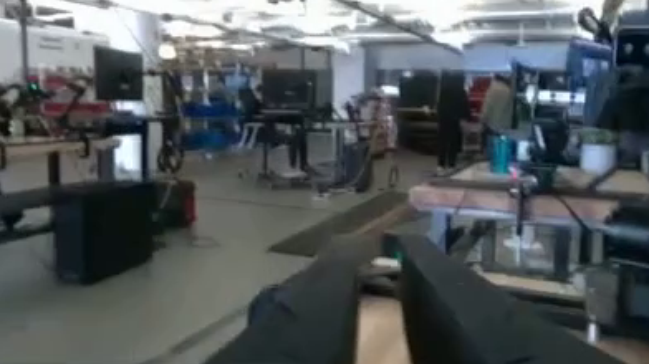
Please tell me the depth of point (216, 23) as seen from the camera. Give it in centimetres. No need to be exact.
Approximately 555 centimetres

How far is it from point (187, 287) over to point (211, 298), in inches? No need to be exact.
Approximately 10 inches

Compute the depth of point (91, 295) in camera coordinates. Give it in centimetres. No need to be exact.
Approximately 314 centimetres

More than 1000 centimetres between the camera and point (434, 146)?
No

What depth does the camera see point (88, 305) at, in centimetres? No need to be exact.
Approximately 300 centimetres

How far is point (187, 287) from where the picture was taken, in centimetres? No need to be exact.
Approximately 331 centimetres

